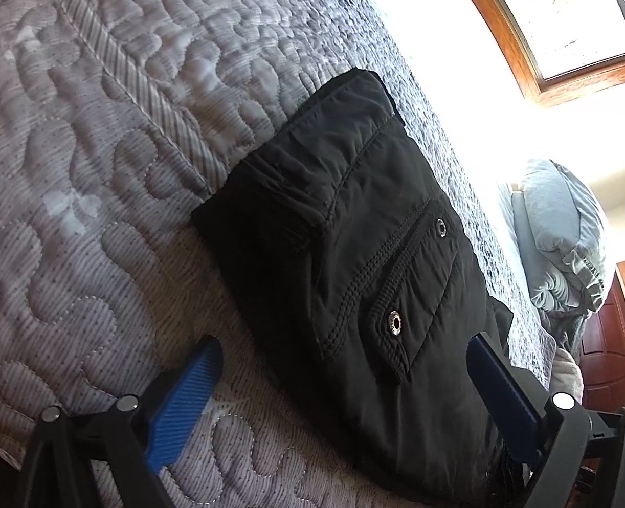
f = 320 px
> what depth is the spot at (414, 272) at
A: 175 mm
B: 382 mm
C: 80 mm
A
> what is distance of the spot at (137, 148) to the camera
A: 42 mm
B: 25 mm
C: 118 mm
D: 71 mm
C
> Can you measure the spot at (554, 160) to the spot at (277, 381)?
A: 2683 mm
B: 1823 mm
B
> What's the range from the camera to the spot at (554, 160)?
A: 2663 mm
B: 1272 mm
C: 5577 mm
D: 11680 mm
B
